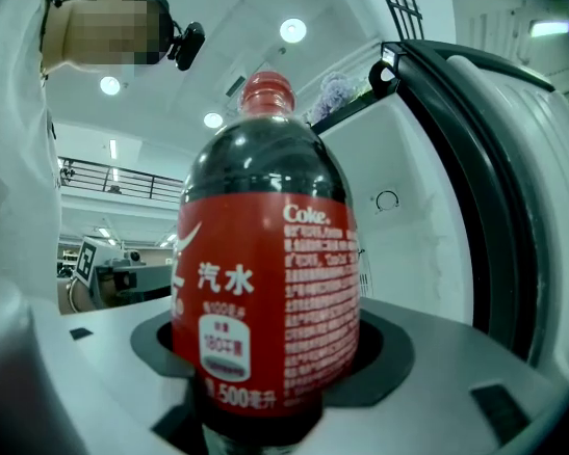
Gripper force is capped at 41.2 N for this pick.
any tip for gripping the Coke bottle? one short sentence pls Hold it upright around the body with a gentle, even squeeze and avoid shaking it.
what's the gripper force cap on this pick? 41.2 N
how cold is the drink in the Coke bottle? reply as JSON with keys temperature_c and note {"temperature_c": null, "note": "can't tell the temperature from a photo"}
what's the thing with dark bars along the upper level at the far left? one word Railing
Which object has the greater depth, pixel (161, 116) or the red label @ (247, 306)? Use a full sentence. Comparing the red label @ (247, 306) and pixel (161, 116), the more distant object is pixel (161, 116).
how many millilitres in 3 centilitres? 30 mL
